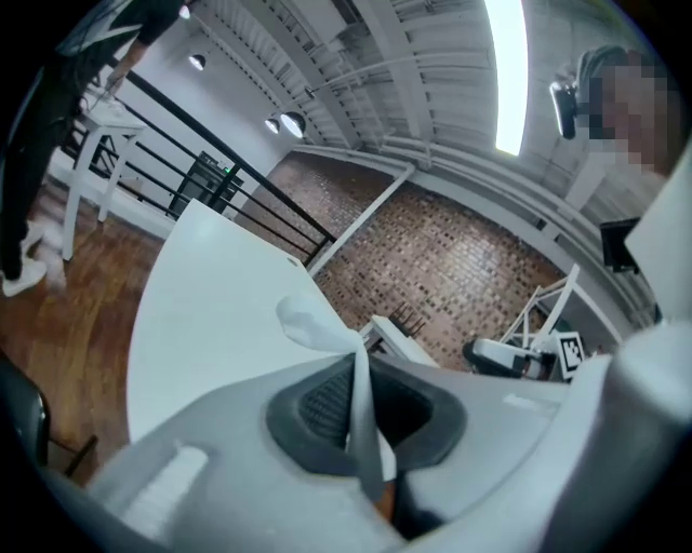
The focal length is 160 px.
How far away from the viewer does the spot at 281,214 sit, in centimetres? That's 322.6 centimetres.
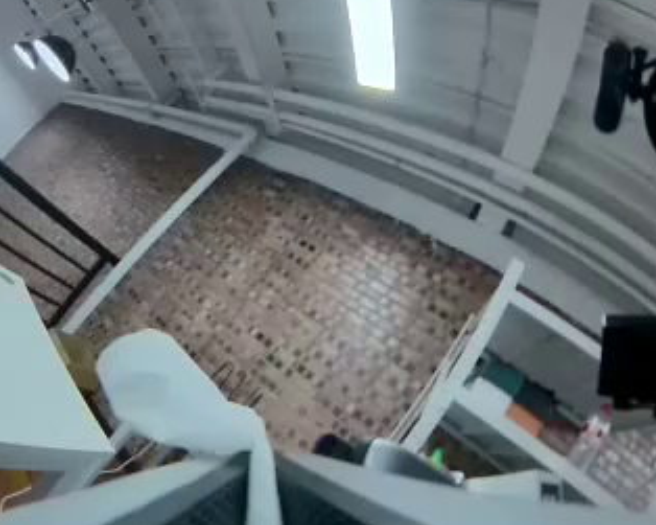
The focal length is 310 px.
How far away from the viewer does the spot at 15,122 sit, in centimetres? That's 340.0 centimetres.
